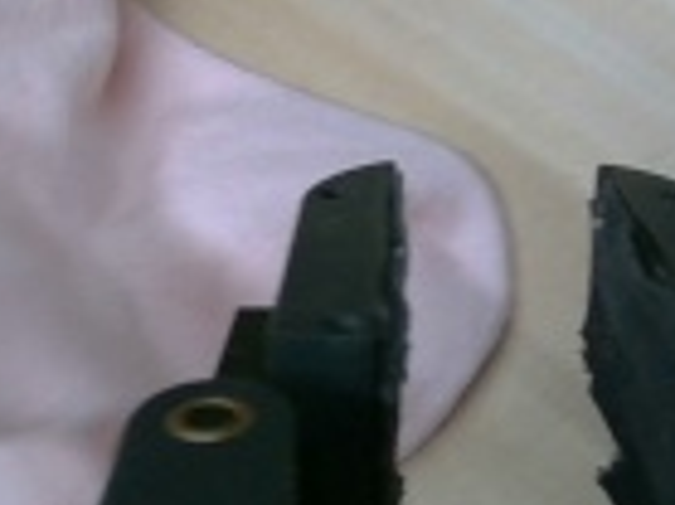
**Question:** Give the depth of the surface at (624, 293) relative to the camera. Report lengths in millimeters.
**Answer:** It's roughly 86 mm from the lens.

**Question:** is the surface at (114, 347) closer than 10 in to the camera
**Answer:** yes

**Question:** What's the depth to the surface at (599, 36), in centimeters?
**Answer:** Maybe 15.1 cm.

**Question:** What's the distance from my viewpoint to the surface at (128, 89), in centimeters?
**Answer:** I'd say 18.0 cm.

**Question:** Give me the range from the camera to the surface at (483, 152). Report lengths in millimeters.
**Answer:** Maybe 153 mm.

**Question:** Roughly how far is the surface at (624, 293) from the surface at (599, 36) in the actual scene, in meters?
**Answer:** That's roughly 0.075 m.

